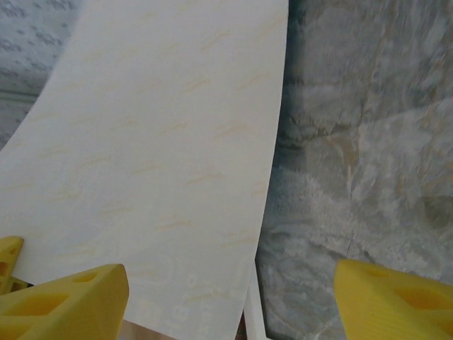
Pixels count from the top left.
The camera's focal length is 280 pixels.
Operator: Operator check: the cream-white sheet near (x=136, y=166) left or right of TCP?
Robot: Left.
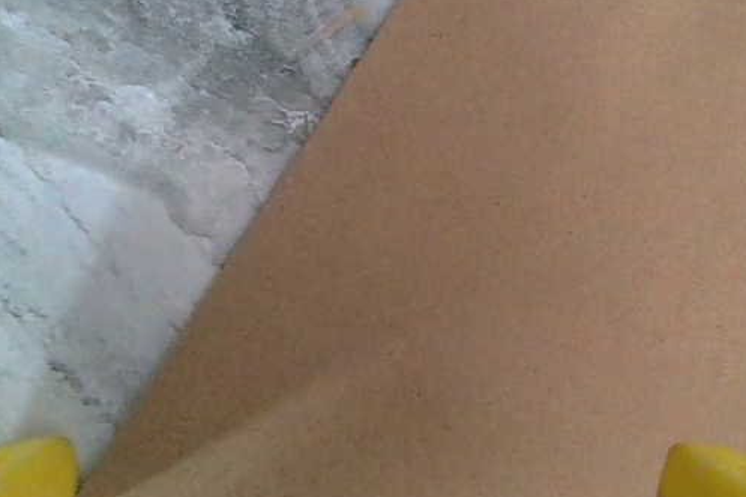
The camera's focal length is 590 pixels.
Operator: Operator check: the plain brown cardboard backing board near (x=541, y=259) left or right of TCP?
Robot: Right.
